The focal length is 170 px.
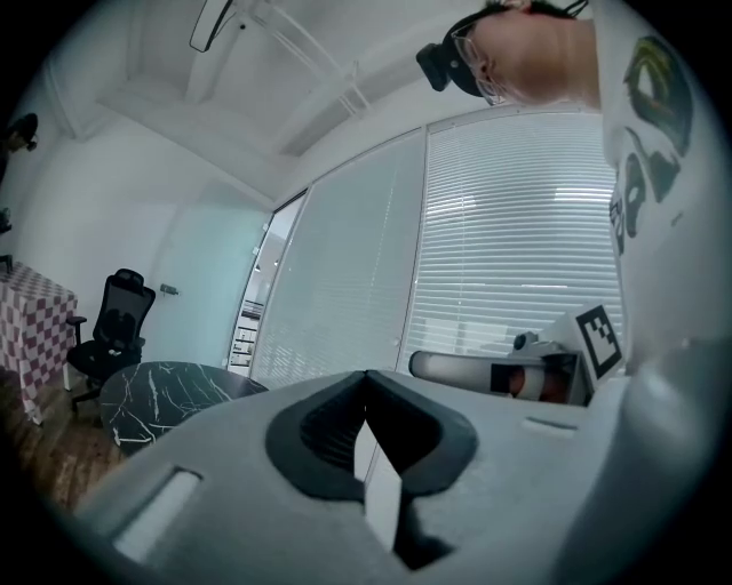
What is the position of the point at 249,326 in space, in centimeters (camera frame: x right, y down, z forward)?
(-165.3, 54.8, 219.2)

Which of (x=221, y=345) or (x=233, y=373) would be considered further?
(x=221, y=345)

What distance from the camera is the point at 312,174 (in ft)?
5.107

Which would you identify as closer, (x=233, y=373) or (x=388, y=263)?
(x=388, y=263)

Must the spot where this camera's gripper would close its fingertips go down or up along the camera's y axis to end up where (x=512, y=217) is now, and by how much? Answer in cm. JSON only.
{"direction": "up", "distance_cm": 28.2}

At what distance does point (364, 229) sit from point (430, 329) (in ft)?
1.872

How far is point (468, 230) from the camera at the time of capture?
52.0cm

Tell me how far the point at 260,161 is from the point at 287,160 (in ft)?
1.520

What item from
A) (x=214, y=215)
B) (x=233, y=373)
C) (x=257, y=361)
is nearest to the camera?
(x=233, y=373)

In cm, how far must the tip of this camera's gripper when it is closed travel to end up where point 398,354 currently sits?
46.8

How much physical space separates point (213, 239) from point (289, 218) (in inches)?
38.37

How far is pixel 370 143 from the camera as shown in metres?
1.082

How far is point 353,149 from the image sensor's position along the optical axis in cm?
120.4

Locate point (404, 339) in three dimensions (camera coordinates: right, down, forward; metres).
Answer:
(0.128, 0.169, 0.543)

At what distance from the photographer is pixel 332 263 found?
89.8cm

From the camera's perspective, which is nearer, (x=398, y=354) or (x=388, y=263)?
(x=398, y=354)

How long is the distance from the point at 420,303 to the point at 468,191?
1.550ft

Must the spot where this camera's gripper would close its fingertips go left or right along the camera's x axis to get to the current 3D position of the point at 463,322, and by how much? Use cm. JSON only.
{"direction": "right", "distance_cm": 27.7}

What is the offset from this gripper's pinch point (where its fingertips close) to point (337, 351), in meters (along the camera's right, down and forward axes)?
(-0.121, 0.211, 0.584)

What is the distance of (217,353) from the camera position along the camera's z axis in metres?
1.612

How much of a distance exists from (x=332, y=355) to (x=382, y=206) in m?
0.740

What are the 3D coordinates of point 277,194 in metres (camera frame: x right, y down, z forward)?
(-1.245, -1.334, 2.132)

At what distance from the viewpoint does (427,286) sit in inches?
21.86

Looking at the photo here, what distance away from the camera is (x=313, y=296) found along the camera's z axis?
903mm

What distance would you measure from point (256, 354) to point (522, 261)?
1577mm

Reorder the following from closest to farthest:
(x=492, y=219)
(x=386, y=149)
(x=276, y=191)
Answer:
(x=492, y=219), (x=386, y=149), (x=276, y=191)

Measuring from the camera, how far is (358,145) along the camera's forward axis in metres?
1.187
